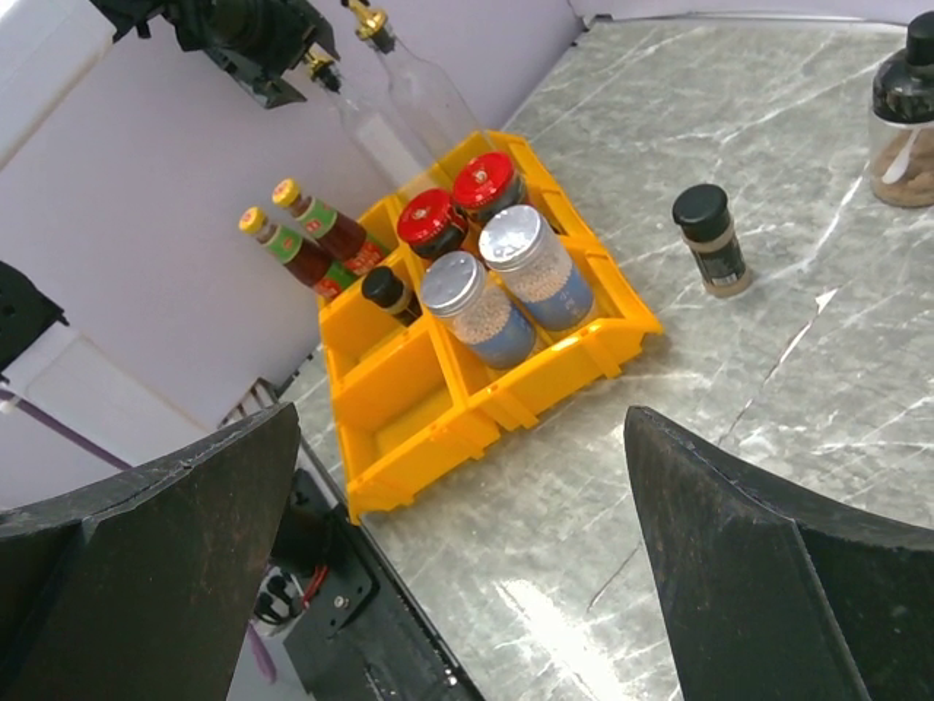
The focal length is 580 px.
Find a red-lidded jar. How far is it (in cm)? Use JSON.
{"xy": [432, 227], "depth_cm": 55.1}
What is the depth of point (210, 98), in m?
0.637
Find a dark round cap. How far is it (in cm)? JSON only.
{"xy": [702, 212], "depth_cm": 43.1}
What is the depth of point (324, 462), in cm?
67.8
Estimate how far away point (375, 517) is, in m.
0.594
